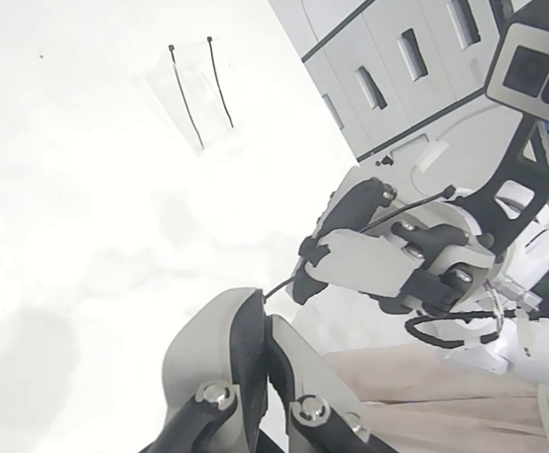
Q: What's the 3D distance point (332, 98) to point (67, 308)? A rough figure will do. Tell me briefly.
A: Around 1.16 m, point to point.
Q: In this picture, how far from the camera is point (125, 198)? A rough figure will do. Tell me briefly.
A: About 0.35 m.
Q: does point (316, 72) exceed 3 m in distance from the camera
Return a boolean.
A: false
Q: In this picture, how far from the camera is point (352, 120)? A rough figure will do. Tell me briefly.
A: 1.27 m, roughly.
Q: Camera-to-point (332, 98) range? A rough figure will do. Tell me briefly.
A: 1.28 m, roughly.
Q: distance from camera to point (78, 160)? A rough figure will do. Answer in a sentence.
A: The depth is 0.33 m.
